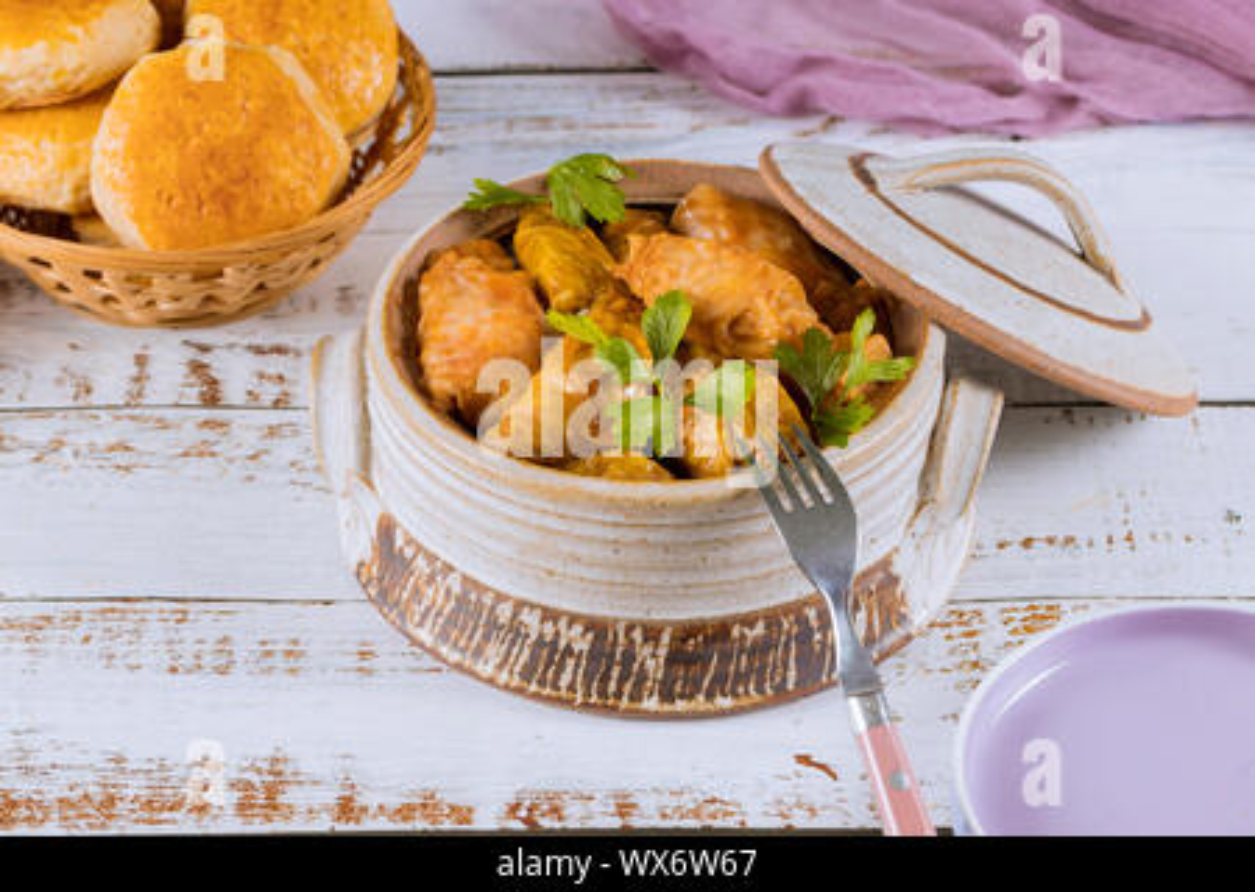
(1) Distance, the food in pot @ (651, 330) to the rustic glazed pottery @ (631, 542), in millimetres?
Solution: 80
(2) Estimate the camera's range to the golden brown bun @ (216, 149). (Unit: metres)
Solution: 0.890
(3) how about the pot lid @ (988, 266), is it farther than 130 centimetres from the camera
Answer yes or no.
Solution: no
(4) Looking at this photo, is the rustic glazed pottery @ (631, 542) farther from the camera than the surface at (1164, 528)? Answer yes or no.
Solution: no
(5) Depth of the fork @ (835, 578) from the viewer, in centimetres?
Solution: 75.9
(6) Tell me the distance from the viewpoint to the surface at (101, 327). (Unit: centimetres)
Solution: 99.8
